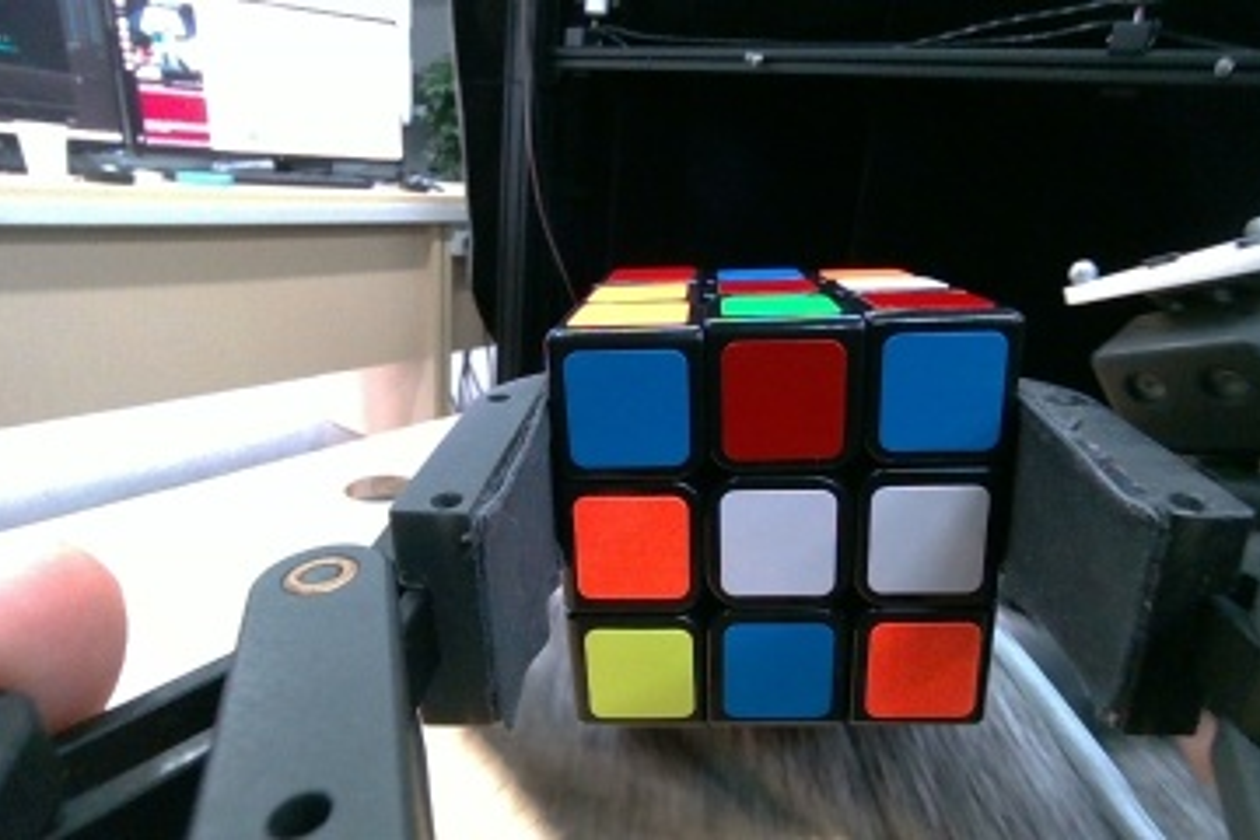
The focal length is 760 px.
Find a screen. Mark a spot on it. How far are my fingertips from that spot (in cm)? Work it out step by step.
Where the fingertips would meet: pixel (763, 469), depth ≈ 11.4 cm
Screen: pixel (257, 82), depth ≈ 181.2 cm
Forward = object depth - fingertip depth = 181.2 - 11.4 = 169.8 cm
Right of the fingertips ≈ -107.1 cm
Down from the fingertips ≈ -81.9 cm
Straight-line distance = √(forward² + right² + down²) = √(169.8² + (-107.1)² + (-81.9)²) = 216.8 cm
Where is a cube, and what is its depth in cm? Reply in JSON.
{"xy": [775, 502], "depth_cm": 9.8}
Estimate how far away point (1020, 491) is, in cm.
9.5
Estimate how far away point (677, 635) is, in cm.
10.5
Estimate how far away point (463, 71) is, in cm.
153.9
